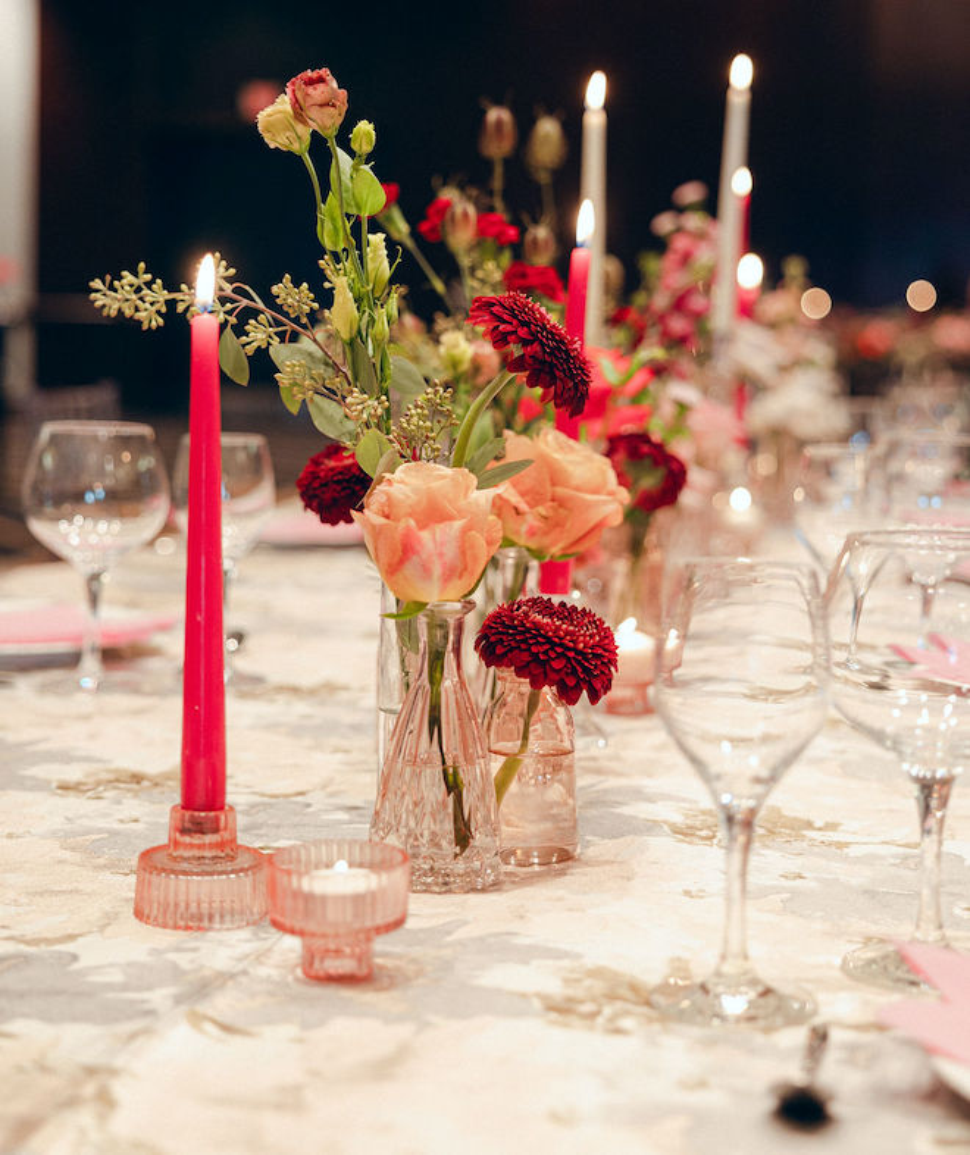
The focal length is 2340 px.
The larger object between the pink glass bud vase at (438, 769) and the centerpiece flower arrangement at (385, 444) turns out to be the centerpiece flower arrangement.
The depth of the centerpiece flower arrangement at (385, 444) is 45.7 in.
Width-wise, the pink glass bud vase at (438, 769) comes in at 2.0 in.
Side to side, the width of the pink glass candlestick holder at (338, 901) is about 2.6 in.
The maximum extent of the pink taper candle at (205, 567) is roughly 9.8 in.
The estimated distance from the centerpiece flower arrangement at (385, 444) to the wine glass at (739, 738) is 10.4 in.
